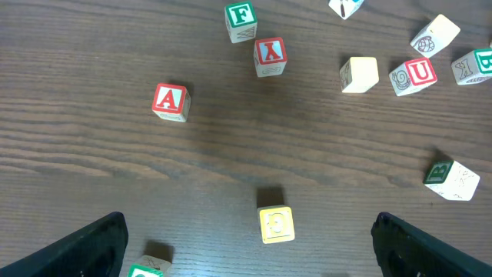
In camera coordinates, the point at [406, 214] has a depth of 26.9 centimeters.
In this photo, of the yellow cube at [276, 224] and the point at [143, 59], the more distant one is the point at [143, 59].
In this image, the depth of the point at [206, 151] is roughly 27.2 centimeters.
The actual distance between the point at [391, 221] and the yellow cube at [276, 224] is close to 15.8 centimeters.
